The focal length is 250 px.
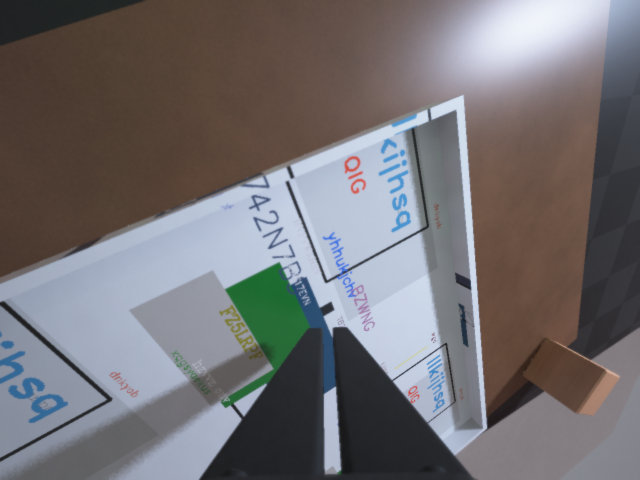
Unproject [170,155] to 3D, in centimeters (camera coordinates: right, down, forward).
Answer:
(-5.2, -2.9, 8.8)

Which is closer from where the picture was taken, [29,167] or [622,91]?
[29,167]

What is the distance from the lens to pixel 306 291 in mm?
122

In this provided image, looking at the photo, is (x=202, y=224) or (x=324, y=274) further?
(x=324, y=274)

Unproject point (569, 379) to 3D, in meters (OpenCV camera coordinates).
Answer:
(0.218, 0.122, 0.221)

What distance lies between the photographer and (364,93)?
0.353 ft

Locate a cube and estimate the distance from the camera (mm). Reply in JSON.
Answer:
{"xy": [570, 377], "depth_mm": 221}

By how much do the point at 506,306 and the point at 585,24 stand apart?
18.4cm

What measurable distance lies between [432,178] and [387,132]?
4.4cm

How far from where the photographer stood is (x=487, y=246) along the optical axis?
0.170m

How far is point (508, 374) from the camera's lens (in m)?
0.238

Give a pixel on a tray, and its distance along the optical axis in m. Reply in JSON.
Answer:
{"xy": [240, 301], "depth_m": 0.111}

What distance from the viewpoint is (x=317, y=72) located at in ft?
0.322

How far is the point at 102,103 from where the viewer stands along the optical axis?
3.06 inches

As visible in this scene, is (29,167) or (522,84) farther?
(522,84)

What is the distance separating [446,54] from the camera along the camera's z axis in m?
0.117

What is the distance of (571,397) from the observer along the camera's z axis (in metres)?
0.216

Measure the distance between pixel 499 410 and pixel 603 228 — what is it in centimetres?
19.8

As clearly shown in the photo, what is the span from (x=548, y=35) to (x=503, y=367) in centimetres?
24.9
